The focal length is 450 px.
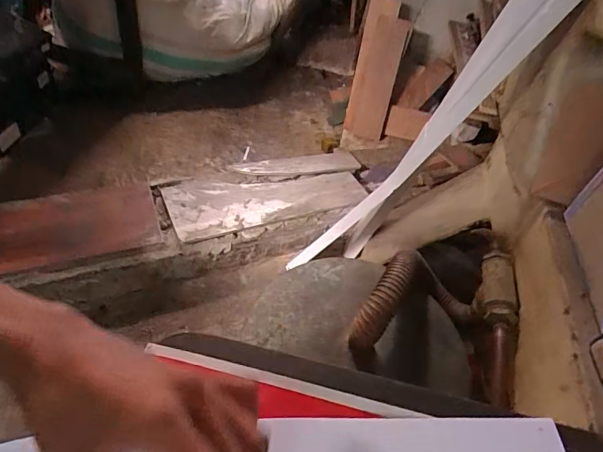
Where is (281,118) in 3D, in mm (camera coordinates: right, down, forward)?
(-81, -436, 1803)

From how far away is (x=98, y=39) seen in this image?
5.356 feet

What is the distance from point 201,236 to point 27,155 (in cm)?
84.2

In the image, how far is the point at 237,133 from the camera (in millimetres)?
1798

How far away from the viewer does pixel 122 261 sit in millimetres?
1143

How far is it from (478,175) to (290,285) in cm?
57.2

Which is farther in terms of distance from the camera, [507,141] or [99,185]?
[99,185]

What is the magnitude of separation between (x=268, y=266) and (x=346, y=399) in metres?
1.049

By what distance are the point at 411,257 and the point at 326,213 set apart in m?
0.570

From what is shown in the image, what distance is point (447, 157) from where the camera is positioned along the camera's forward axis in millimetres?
1559

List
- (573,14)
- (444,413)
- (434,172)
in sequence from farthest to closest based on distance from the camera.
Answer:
(434,172) > (573,14) > (444,413)

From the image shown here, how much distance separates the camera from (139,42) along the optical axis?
169.9 centimetres

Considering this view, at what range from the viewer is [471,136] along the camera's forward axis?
1.596 m

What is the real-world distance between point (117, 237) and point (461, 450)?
1080mm

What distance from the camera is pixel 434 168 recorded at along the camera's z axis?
152.3 cm

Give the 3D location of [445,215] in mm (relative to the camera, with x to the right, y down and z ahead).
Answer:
(379, -29, 1176)

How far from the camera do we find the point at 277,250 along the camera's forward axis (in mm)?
1311

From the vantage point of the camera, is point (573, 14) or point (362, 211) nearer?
point (573, 14)

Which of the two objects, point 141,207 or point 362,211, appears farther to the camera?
point 141,207

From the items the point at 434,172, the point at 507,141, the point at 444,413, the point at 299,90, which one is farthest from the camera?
the point at 299,90

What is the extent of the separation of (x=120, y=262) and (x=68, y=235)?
166 millimetres

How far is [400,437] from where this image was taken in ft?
0.920

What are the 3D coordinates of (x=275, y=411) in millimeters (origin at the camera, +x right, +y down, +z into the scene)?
(-16, 117, 281)
